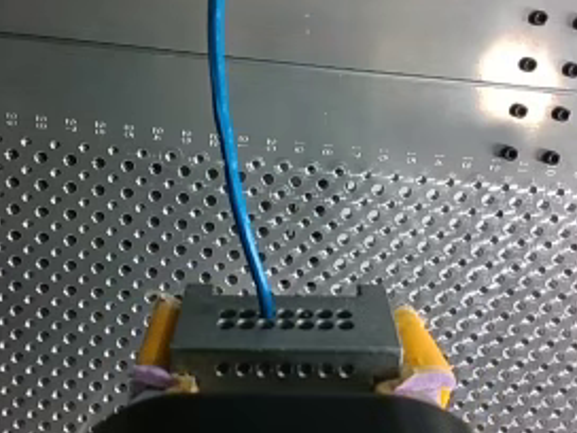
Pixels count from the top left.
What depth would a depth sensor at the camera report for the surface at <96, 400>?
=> Approximately 50.5 cm.
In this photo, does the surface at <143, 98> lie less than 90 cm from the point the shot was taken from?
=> Yes
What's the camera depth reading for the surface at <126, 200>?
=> Around 45.8 cm.
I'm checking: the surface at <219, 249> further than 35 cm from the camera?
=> Yes
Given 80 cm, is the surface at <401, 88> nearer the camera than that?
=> Yes
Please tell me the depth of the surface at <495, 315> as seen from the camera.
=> Depth: 49.1 cm.
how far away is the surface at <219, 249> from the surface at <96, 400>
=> My estimate is 16.3 cm.
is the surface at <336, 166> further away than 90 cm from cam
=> No
